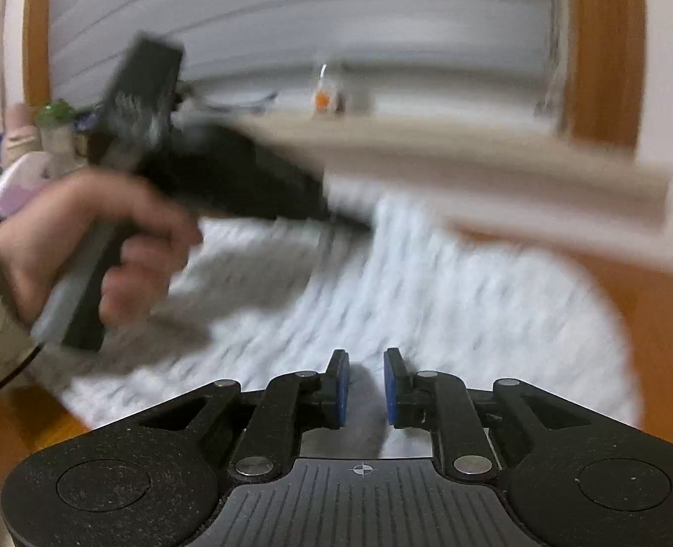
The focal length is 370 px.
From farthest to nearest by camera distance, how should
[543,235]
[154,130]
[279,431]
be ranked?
[543,235] → [154,130] → [279,431]

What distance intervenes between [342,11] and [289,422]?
0.531 meters

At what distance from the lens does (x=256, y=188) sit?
0.659 feet

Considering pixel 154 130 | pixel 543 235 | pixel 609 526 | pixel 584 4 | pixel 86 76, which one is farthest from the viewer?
pixel 86 76

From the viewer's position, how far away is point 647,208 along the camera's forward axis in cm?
30.0

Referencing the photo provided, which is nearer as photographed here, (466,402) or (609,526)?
(609,526)

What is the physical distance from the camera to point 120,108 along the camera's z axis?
0.569 ft

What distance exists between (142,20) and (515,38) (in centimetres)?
71.2

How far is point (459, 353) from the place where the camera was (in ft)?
0.699

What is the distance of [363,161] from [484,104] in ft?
0.598

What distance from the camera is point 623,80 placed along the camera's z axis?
0.250 metres

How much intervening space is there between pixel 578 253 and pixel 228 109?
584mm

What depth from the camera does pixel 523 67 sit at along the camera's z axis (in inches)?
14.24

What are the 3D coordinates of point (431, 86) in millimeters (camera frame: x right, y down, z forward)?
(125, -255, 450)

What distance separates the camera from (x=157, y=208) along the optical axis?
0.189 meters

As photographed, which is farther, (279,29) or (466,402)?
(279,29)

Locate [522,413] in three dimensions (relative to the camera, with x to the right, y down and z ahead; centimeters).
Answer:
(4.0, 3.1, 6.9)

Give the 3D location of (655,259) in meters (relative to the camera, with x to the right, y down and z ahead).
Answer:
(0.371, -0.015, 0.316)

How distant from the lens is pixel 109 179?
0.176 m

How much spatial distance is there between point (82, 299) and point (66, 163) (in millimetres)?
660

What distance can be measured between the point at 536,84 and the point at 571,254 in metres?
0.212

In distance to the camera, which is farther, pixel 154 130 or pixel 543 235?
pixel 543 235

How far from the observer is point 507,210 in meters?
0.391
